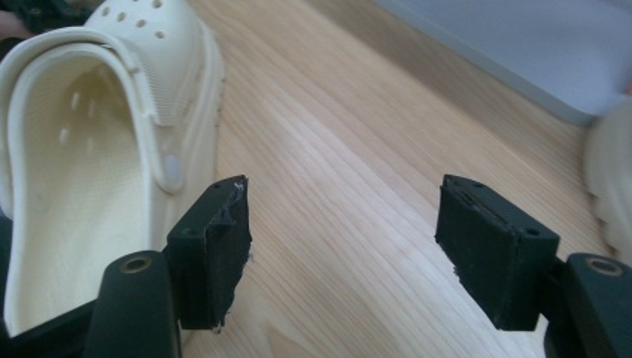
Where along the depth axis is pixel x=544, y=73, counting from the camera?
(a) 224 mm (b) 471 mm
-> (a) 224 mm
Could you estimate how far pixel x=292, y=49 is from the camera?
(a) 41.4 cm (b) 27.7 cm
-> (b) 27.7 cm
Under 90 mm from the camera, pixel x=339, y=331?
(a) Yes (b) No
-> (b) No
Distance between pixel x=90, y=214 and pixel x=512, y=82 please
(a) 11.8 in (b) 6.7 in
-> (a) 11.8 in
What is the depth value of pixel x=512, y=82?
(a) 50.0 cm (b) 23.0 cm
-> (b) 23.0 cm
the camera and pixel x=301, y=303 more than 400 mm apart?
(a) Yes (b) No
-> (b) No
